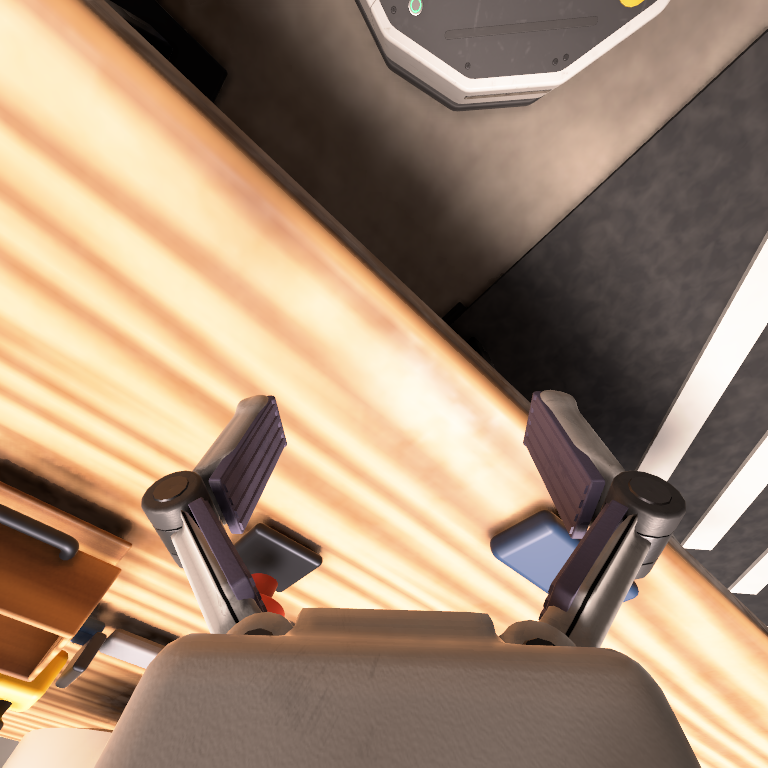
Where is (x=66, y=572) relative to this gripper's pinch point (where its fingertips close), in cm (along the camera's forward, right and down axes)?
(12.1, -24.4, 12.7)

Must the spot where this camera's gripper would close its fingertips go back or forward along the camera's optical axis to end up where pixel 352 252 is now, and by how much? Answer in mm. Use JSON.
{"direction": "forward", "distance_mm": 52}

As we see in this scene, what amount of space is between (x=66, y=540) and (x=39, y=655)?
14.1 centimetres

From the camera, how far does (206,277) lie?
0.628 ft

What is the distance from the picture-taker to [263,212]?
0.17 metres

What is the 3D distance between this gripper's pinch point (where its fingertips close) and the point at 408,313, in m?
0.08

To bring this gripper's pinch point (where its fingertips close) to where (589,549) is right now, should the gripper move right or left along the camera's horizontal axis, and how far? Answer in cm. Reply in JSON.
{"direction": "right", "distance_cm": 3.7}

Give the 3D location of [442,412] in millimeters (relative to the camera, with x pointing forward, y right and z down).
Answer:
(228, 39, 19)

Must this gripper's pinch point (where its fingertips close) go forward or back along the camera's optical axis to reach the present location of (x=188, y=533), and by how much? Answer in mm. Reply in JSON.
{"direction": "back", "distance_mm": 50}

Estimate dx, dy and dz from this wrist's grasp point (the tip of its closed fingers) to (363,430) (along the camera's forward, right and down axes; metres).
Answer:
(0.104, -0.021, 0.019)

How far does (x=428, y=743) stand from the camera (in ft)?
0.13

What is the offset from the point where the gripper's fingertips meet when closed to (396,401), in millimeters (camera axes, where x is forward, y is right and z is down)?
(90, 1, -2)

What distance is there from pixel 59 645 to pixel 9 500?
0.386ft

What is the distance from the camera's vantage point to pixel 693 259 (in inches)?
34.13

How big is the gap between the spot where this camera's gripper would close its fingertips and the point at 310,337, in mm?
96

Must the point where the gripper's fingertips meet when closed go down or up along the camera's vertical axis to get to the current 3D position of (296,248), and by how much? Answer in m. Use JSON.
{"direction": "up", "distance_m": 0.085}

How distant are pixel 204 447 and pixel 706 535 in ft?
6.15

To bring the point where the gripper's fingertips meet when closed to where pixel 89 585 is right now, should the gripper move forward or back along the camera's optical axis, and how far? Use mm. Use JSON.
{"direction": "forward", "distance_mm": 125}

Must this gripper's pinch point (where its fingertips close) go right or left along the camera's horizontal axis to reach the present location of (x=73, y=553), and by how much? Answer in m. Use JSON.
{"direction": "left", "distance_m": 0.240}

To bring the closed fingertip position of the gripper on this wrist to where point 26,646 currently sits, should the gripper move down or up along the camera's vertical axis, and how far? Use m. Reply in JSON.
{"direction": "down", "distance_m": 0.212}
